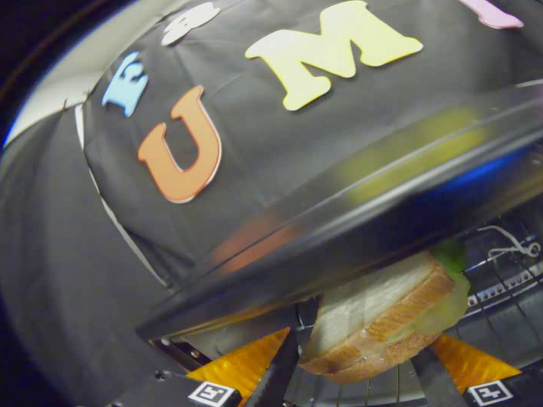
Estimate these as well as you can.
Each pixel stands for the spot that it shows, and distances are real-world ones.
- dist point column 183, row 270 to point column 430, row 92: 829 mm.
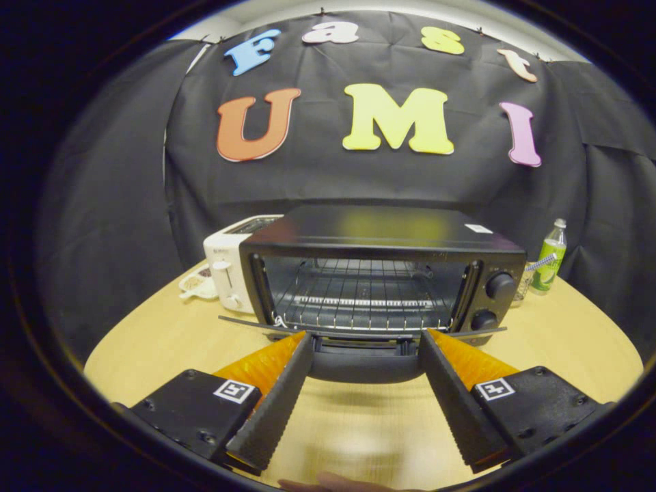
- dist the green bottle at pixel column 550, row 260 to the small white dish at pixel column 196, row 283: 728 mm.
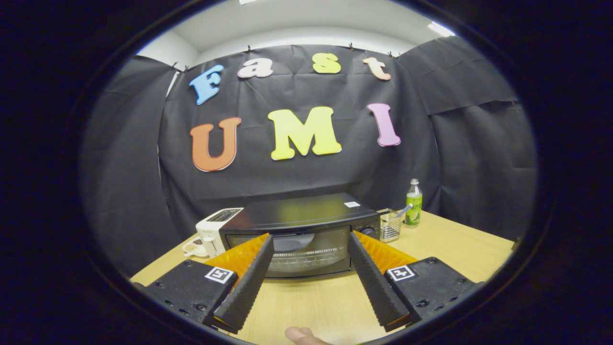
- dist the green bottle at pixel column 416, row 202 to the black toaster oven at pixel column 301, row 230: 396 mm.
